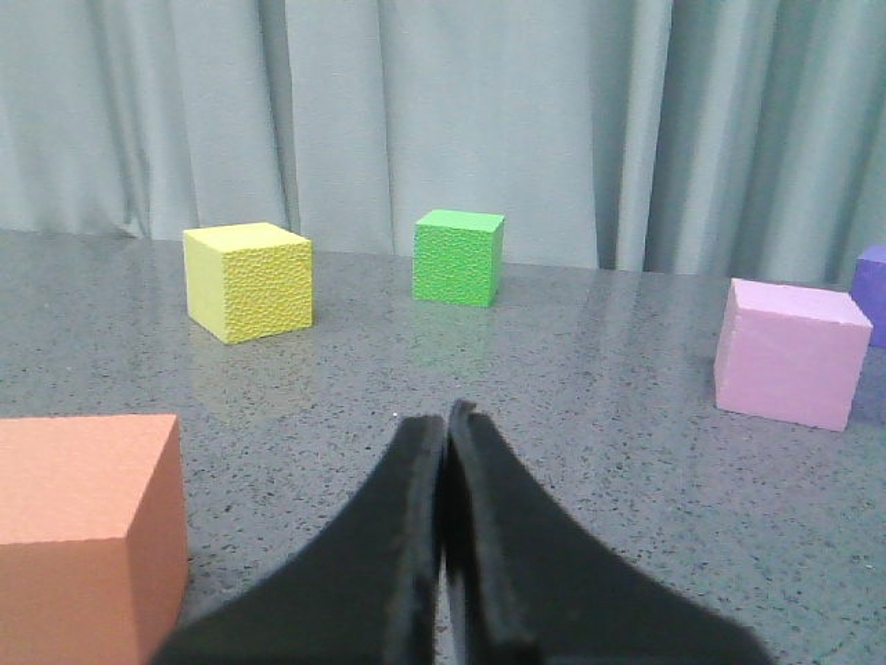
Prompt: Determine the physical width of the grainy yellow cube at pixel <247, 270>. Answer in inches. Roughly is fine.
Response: approximately 3 in

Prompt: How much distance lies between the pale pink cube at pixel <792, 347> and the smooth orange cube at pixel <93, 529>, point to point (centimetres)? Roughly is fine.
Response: approximately 32 cm

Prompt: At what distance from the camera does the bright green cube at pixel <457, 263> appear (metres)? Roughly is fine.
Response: approximately 0.51 m

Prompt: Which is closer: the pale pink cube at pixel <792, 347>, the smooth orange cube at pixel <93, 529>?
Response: the smooth orange cube

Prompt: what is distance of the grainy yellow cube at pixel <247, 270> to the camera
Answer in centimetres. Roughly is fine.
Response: approximately 41 cm

